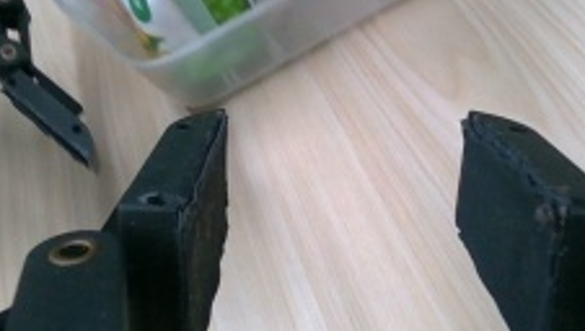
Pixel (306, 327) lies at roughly 8.6 in from the camera.
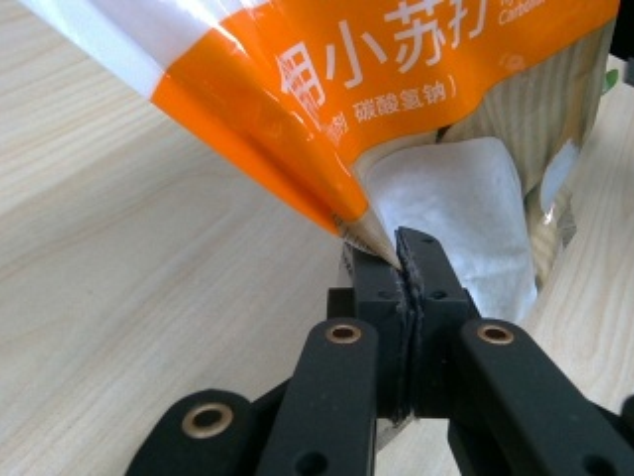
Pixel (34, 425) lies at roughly 5.3 in from the camera.
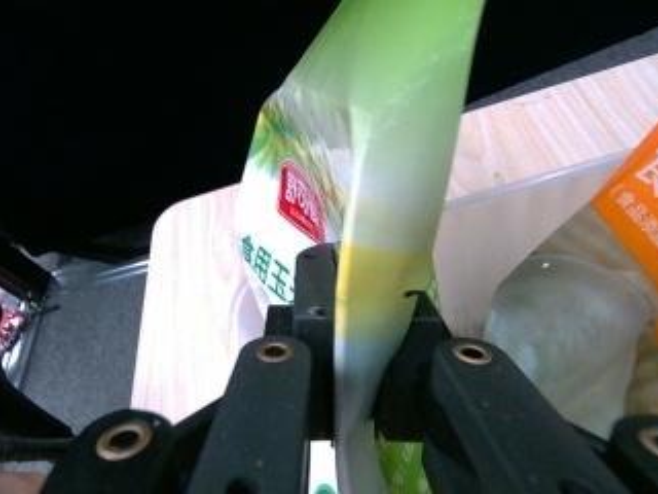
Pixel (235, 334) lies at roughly 10.9 in from the camera.
